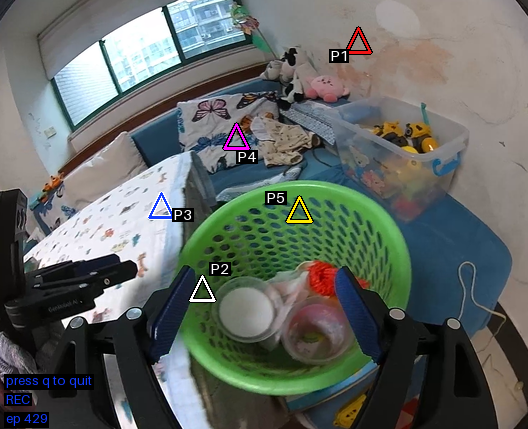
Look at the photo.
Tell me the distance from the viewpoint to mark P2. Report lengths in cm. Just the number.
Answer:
26.8
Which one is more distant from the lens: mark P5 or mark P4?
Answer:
mark P4
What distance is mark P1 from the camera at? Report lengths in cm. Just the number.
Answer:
63.3
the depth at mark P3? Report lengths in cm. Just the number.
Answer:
40.5
